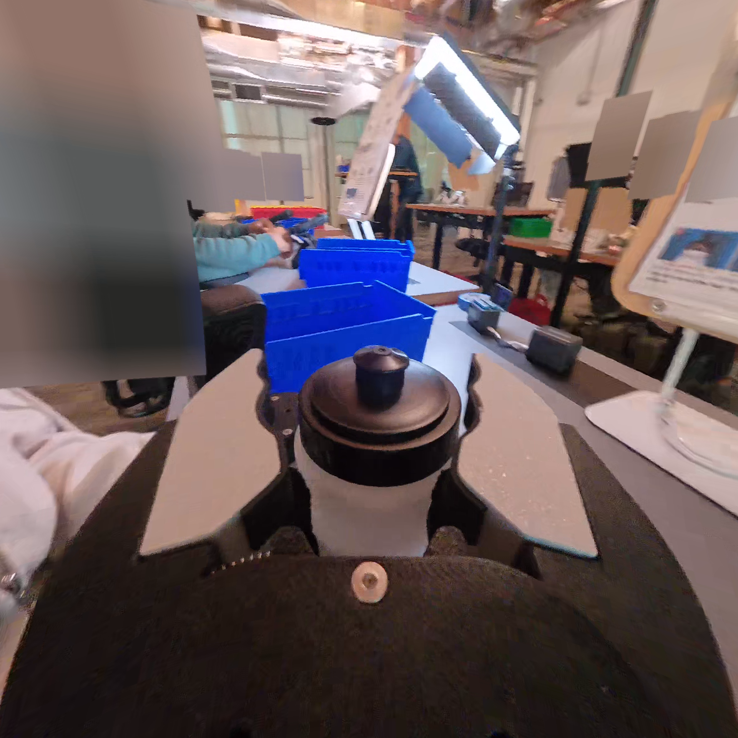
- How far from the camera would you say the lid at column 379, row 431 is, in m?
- Maybe 0.102 m.
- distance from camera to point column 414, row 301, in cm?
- I'd estimate 55.3 cm.
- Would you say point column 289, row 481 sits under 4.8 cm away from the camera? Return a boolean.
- false
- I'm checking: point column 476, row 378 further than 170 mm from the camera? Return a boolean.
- false
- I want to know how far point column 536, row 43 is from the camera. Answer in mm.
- It's about 4445 mm away.
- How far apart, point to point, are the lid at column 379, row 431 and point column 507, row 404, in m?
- ~0.041 m
